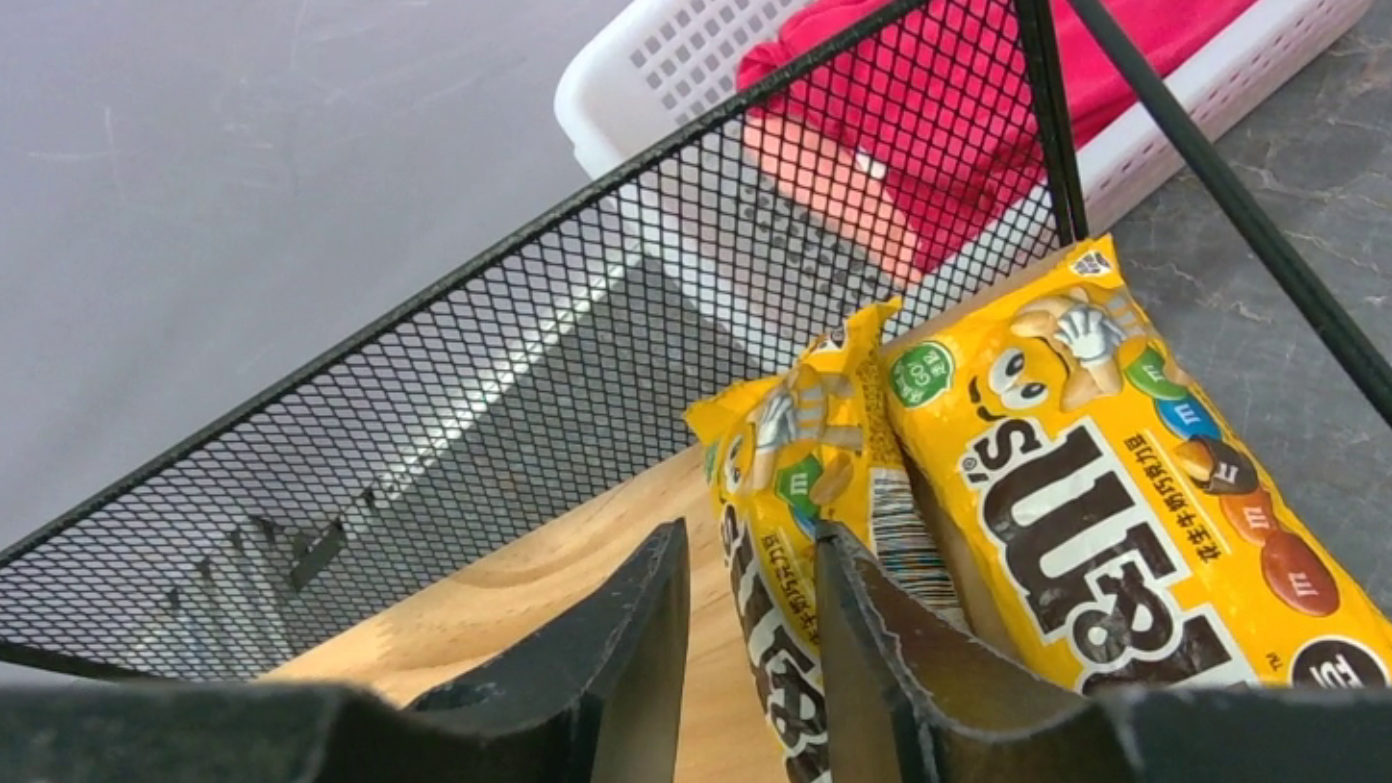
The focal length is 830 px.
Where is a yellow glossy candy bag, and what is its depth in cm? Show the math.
Location: (1162, 578)
Opposite edges: (1009, 635), (1248, 454)
Size in pixels = √((1248 - 1009)² + (635 - 454)²) = 300 px
Physical size ≈ 5.2 cm
Distance = focal length × physical size / size in pixels = 830 × 5.2 / 300 = 14.4 cm
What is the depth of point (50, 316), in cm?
42.3
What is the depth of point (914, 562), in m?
0.162
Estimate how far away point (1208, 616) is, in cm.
13.3
